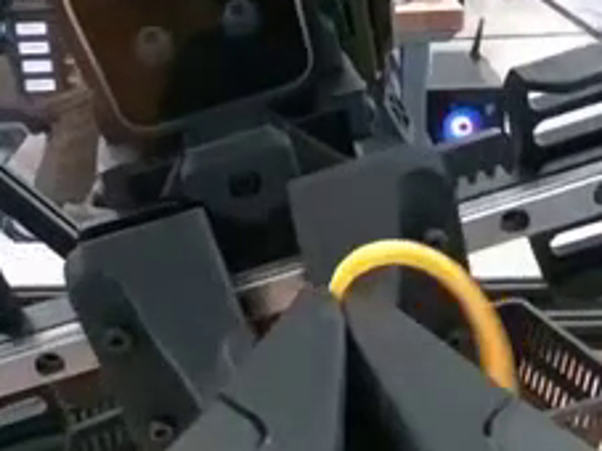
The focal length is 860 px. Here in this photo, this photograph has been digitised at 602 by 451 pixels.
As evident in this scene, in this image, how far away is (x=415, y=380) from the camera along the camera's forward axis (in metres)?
0.08

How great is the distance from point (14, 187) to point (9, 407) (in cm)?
41.4

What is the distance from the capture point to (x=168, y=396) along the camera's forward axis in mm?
161

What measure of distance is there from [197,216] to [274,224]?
0.073 ft

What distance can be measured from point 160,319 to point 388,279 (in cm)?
4.1

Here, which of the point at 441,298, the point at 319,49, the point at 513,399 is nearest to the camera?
the point at 513,399

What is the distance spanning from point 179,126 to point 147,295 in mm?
38

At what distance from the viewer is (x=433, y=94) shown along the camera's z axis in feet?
8.04

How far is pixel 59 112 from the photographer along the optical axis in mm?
1988

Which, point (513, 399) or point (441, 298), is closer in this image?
point (513, 399)

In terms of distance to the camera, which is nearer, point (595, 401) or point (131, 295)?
point (131, 295)

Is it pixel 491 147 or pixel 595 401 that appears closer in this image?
pixel 491 147

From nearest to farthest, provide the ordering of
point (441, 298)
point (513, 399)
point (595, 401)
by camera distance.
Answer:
point (513, 399) < point (441, 298) < point (595, 401)

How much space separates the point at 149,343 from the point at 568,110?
0.10m

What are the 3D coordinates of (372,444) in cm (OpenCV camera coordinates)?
(0.7, 2.2, 8.8)

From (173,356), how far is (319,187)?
40mm

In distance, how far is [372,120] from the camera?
0.622 ft

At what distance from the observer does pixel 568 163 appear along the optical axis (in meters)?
0.19

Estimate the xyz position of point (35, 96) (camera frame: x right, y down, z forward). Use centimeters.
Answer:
(-62.3, -30.3, 198.4)

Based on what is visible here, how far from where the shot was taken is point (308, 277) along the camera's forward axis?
0.512ft

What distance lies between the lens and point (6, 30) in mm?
1940

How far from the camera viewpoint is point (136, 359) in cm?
16.1

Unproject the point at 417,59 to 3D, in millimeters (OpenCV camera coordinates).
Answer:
(266, -383, 1979)
